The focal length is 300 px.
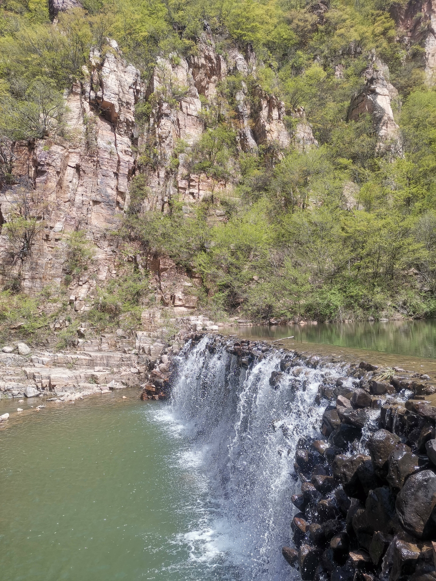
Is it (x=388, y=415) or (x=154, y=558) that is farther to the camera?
(x=154, y=558)

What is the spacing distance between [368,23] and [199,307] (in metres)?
41.7

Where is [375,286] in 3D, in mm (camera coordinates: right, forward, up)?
(9070, 17078, 239)

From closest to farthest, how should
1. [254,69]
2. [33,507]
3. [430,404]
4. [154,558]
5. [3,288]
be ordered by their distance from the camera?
[430,404]
[154,558]
[33,507]
[3,288]
[254,69]

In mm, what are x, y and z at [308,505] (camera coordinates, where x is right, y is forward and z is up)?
(1029, 3355, -2437)

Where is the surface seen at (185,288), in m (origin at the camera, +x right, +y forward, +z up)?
(-2.07, 19.02, 0.10)

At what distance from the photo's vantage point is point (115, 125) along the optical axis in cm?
2138

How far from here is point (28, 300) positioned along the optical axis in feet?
50.1

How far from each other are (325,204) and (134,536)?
22.7 m

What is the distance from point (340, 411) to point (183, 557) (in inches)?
118

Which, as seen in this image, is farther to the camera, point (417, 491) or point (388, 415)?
point (388, 415)

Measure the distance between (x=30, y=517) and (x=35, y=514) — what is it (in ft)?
0.28

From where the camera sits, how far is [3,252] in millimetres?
16391

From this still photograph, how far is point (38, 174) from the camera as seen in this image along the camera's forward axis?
18.0 metres

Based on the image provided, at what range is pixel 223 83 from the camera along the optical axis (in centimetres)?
2684

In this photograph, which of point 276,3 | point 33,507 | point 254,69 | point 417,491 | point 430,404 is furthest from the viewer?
point 276,3

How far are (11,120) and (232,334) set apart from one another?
19.1m

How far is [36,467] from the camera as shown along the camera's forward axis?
6.59 m

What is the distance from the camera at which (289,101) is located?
2838 cm

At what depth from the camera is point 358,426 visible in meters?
3.27

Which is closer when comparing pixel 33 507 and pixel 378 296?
pixel 33 507

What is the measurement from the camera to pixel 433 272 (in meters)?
16.9

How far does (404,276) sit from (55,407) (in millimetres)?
18486
